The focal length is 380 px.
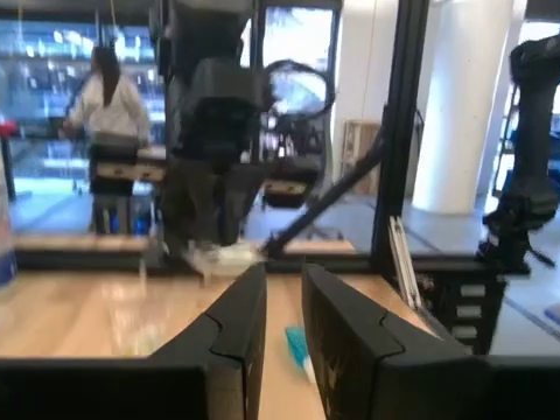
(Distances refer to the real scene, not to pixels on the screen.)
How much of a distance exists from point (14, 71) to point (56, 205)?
170.0cm

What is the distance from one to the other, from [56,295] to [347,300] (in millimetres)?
576

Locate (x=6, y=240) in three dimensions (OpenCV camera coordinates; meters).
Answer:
(-0.393, 0.044, 0.510)

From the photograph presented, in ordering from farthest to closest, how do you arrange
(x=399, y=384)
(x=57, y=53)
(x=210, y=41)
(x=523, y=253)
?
(x=57, y=53) > (x=523, y=253) > (x=210, y=41) > (x=399, y=384)

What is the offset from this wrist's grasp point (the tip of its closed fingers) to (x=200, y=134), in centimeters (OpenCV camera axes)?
(-6.2, -7.6, 17.0)

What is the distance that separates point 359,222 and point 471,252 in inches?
123.25

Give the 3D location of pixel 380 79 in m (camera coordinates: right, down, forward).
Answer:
(1.194, -1.553, 4.610)

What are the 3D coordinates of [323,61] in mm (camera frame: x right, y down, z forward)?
(518, -1794, 4611)

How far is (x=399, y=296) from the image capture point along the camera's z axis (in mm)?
614

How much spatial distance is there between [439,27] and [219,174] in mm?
4535

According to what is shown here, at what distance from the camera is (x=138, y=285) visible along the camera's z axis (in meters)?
0.588

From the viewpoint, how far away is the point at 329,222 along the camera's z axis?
12.216ft

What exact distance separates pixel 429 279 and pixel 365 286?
142mm

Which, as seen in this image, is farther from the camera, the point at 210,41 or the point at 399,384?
the point at 210,41

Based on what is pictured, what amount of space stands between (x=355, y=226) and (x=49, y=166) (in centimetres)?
338.7

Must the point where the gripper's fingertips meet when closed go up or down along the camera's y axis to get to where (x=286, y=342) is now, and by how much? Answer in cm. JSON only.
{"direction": "down", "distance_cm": 14.3}

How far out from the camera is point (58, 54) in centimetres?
406.5

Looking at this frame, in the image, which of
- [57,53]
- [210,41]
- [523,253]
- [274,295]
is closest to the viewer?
[210,41]

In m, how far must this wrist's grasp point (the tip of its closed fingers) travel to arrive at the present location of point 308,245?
0.680

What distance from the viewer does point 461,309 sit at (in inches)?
28.11

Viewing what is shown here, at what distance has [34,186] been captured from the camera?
4075mm

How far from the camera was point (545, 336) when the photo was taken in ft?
7.120

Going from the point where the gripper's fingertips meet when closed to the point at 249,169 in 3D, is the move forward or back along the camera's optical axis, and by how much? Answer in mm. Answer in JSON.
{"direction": "forward", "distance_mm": 176}

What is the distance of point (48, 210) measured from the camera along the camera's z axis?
3616mm

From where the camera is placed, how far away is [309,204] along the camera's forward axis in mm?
648

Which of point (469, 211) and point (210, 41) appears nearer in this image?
point (210, 41)

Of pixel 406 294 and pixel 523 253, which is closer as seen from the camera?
pixel 406 294
